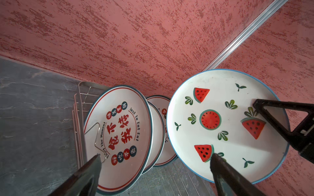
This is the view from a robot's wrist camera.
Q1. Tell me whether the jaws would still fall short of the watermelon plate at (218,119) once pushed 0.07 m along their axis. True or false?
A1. true

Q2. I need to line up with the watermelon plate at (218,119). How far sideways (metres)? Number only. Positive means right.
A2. 0.134

